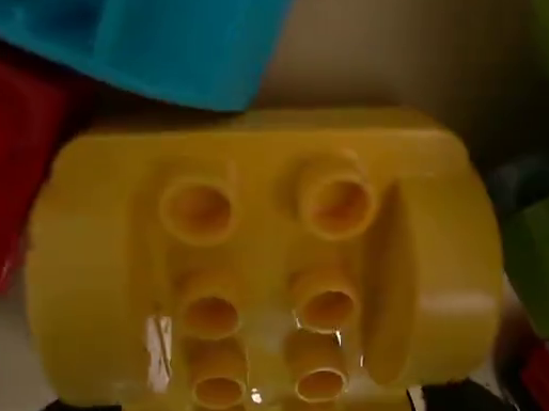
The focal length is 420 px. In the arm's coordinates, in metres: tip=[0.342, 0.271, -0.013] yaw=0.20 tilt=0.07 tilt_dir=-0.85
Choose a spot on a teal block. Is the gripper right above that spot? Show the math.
Teal block: at (201, 31)
Where the gripper would land: (275, 388)
Offset right in the picture: about -0.008 m
Offset up in the picture: about 0.074 m
Picture right, in the arm's axes = (cos(yaw), sin(yaw)) = (cos(0.20), sin(0.20)) = (0.980, 0.199)
Picture up, in the arm's axes = (-sin(yaw), cos(yaw)) = (-0.199, 0.980)
Move = offset right * picture right + offset up * picture up = -0.008 * (0.980, 0.199) + 0.074 * (-0.199, 0.980) = (-0.023, 0.071) m
New position = tip + move = (0.342, 0.271) + (-0.023, 0.071) = (0.319, 0.342) m
Distance to move = sqrt((-0.023)^2 + 0.071^2) = 0.075 m
Lined up (within 0.02 m)? 0.075 >= 0.02, so no
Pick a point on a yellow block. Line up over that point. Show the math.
Yellow block: at (264, 190)
Where the gripper would land: (275, 388)
Offset right in the picture: about -0.002 m
Offset up in the picture: about 0.055 m
Picture right, in the arm's axes = (cos(yaw), sin(yaw)) = (cos(0.20), sin(0.20)) = (0.980, 0.199)
Picture up, in the arm's axes = (-sin(yaw), cos(yaw)) = (-0.199, 0.980)
Move = offset right * picture right + offset up * picture up = -0.002 * (0.980, 0.199) + 0.055 * (-0.199, 0.980) = (-0.013, 0.054) m
New position = tip + move = (0.342, 0.271) + (-0.013, 0.054) = (0.329, 0.325) m
Distance to move = sqrt((-0.013)^2 + 0.054^2) = 0.056 m
Lined up to begin with (within 0.02 m)? 0.056 >= 0.02, so no
